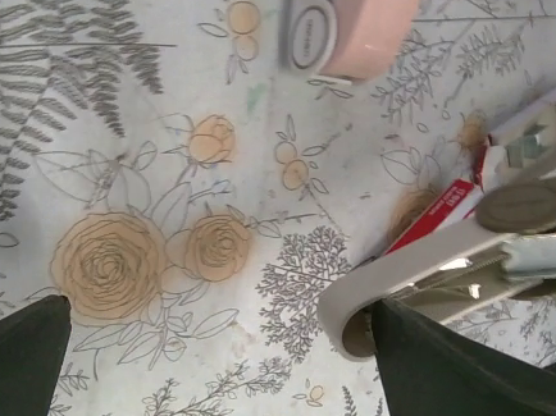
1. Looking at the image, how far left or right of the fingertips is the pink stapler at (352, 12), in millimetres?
right by 43
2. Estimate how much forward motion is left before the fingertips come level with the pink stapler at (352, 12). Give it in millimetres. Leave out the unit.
74
